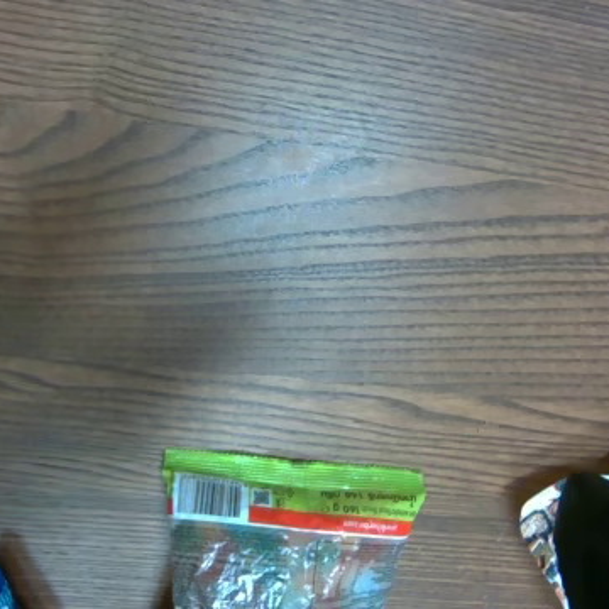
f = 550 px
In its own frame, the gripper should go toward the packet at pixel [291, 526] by 0.02m to the right and 0.15m down.
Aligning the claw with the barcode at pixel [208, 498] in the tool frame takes 0.02m to the left and 0.13m down.
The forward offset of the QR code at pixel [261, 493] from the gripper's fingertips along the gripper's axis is 0.14m.
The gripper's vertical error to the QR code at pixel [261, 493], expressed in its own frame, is 0.14m down.
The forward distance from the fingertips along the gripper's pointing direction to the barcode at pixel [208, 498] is 0.13m.
